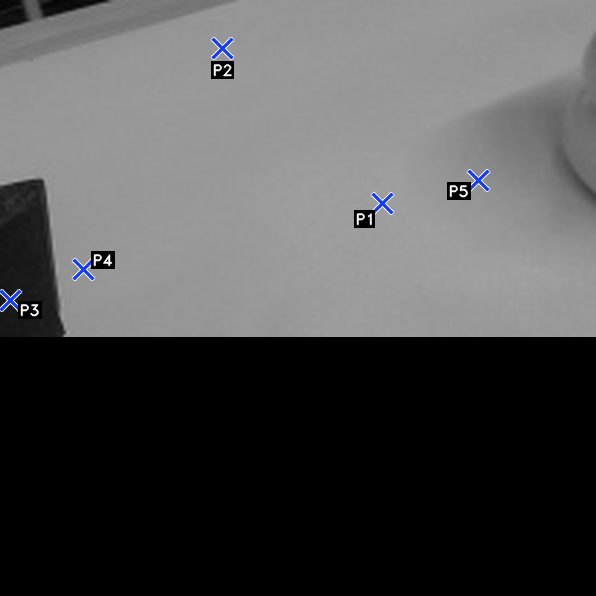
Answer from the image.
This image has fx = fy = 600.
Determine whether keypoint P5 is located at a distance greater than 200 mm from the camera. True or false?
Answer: True
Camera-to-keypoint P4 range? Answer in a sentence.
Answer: The depth is 235 mm.
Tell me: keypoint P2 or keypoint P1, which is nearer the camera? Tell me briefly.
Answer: Keypoint P1.
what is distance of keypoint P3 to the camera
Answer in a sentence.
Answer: Its depth is about 76 mm.
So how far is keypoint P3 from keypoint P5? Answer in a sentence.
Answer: They're about 230 mm apart.
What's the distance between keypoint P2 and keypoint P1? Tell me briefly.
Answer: Best guess: 163 mm.
